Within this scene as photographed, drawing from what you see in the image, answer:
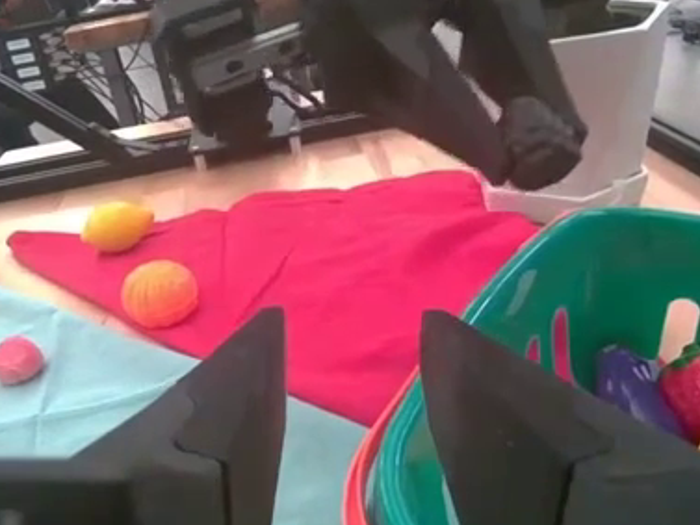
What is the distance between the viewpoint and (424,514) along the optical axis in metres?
0.18

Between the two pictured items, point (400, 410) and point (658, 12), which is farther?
point (658, 12)

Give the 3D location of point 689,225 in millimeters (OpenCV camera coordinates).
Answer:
(155, -17, 289)

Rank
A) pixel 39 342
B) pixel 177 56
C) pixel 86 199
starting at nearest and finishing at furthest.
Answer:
1. pixel 177 56
2. pixel 39 342
3. pixel 86 199

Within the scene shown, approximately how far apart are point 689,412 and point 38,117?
0.63 metres

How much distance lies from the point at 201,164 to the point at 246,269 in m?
0.24

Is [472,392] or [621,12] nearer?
[472,392]

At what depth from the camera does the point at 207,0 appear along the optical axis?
0.631ft

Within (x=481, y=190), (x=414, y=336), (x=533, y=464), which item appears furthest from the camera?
(x=481, y=190)

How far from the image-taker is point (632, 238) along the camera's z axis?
11.80 inches

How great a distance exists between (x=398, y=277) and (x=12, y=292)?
309mm

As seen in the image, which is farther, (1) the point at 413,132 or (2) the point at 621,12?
(2) the point at 621,12

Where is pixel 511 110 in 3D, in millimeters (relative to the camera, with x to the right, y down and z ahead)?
(50, -48, 192)

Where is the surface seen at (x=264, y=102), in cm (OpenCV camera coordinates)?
(-3.4, -6.3, 23.5)

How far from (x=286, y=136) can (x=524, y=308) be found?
0.45 meters

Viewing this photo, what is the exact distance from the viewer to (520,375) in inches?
3.17

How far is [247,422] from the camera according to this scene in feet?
0.22

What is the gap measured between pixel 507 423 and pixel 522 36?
0.16 m

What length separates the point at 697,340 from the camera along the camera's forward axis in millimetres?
303

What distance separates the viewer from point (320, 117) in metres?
0.69

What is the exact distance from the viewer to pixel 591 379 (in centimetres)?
31.4

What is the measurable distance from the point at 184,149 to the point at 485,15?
0.50m

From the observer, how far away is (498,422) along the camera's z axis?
0.08m
